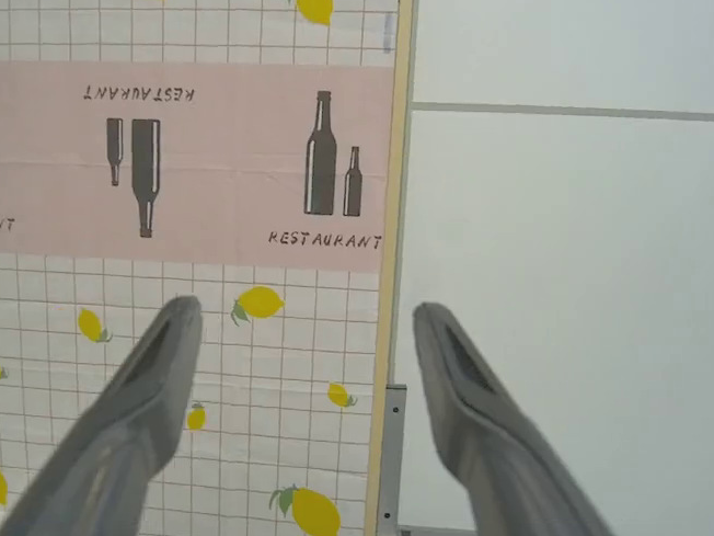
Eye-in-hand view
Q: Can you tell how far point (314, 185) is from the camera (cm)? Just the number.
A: 81.9
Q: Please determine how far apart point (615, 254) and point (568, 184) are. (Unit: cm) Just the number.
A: 14.0
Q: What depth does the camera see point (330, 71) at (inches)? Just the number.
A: 31.4
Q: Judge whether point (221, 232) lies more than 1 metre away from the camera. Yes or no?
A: no
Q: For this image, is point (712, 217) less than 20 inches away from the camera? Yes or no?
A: no
